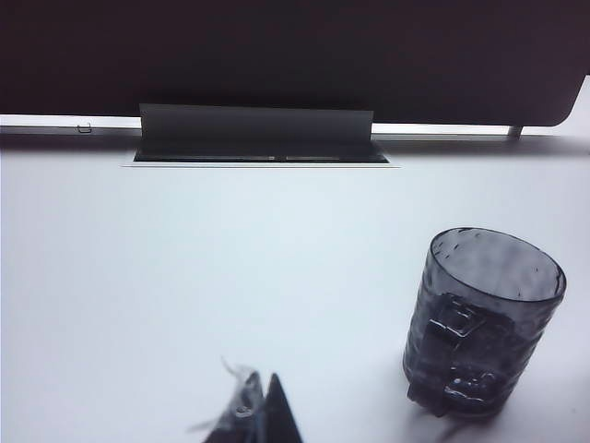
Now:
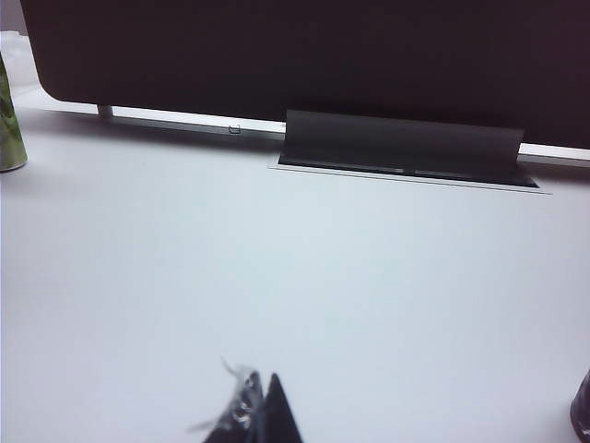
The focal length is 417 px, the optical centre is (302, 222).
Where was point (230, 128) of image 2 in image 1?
[78, 128]
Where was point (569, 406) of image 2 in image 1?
[401, 354]
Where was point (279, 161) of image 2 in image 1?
[136, 159]
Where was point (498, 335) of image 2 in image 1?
[347, 301]
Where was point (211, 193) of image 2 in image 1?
[55, 200]
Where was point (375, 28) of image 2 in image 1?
[221, 16]
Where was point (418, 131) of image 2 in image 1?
[279, 118]
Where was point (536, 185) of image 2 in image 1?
[388, 161]
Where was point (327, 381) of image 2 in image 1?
[179, 376]
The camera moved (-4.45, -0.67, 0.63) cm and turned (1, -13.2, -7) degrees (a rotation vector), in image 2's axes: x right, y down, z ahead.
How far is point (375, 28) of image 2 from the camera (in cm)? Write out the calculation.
Same point in image 1: (221, 16)
Lens distortion: small
With the camera's turn undone = (221, 16) rotated by (-1, 13.2, 7) degrees = (343, 25)
Shift in x = 343 - 375 = -32 px
Pixels from centre = 343 - 302 = 41 px
Depth = (focal length * move right - pixels from centre * move ahead) / shift = (417 * (-4.45) - 41 * 0.63) / (-32) = (-1855.65 - 25.83) / (-32) = -1881.48 / (-32) = 58.8 cm
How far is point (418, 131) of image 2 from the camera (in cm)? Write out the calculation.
Same point in image 1: (279, 118)
Lens distortion: small
With the camera's turn undone = (279, 118) rotated by (-1, 13.2, 7) degrees = (388, 128)
Shift in x = 388 - 418 = -30 px
Pixels from centre = 388 - 302 = 86 px
Depth = (focal length * move right - pixels from centre * move ahead) / shift = (417 * (-4.45) - 86 * 0.63) / (-30) = (-1855.65 - 54.18) / (-30) = -1909.83 / (-30) = 63.7 cm
